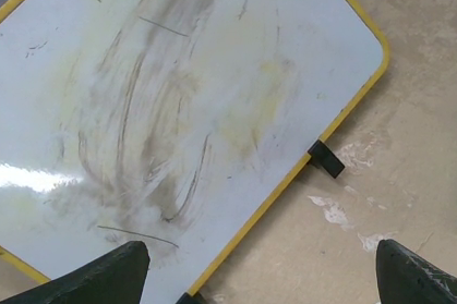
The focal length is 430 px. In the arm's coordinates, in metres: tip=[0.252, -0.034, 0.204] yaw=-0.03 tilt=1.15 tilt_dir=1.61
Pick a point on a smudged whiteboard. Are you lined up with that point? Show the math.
Smudged whiteboard: at (155, 90)
Spot straight below the gripper: (303, 285)
Gap right in the image ≈ -0.091 m
Gap up in the image ≈ 0.121 m
Image right, in the arm's axes = (cos(yaw), sin(yaw)) = (cos(-0.03), sin(-0.03)) = (1.000, -0.030)
Image up, in the arm's axes = (-sin(yaw), cos(yaw)) = (0.030, 1.000)
Move = gap right × image right + gap up × image up = -0.091 × (1.000, -0.030) + 0.121 × (0.030, 1.000) = (-0.087, 0.124) m
Target = tip + move = (0.252, -0.034) + (-0.087, 0.124) = (0.165, 0.090) m
Distance to move = √((-0.087)² + 0.124²) = 0.151 m
Lined up (within 0.02 m)? 0.151 ≥ 0.02, so no
